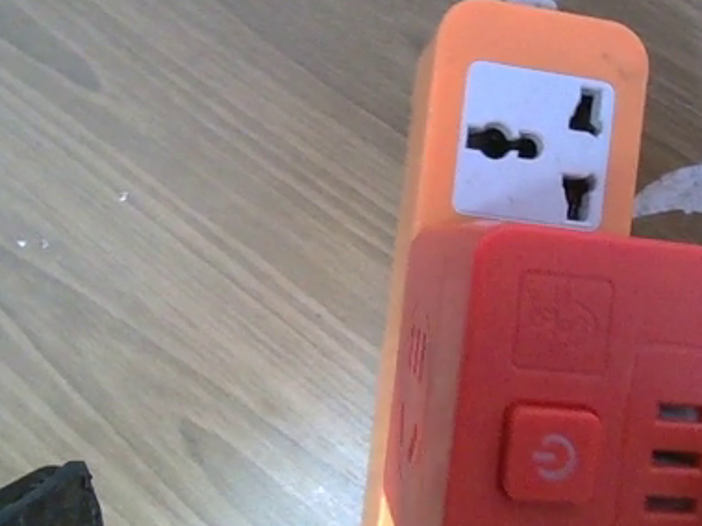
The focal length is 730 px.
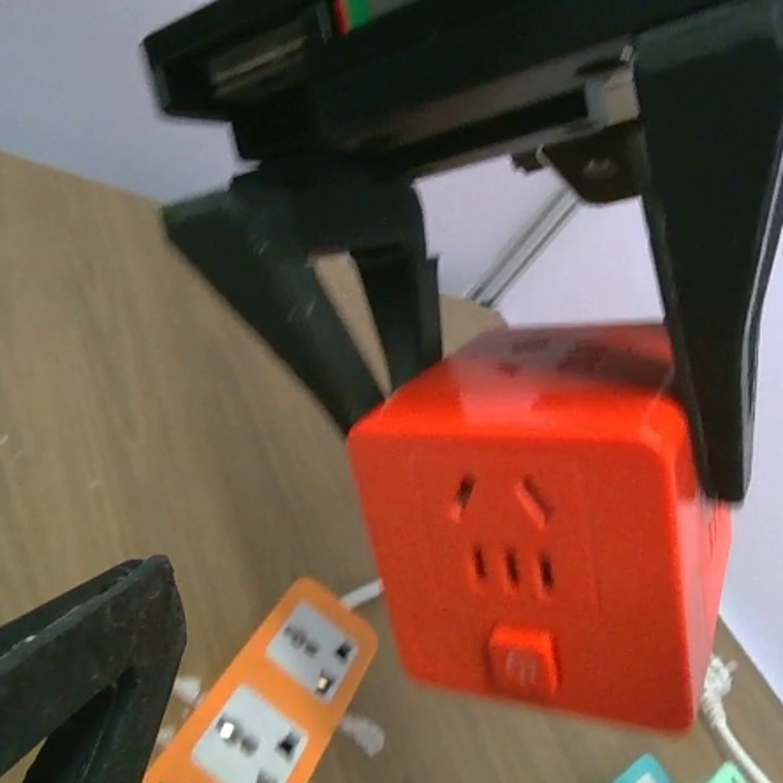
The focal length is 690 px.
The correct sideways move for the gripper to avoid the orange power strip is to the right.
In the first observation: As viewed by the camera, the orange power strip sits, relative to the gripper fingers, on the right.
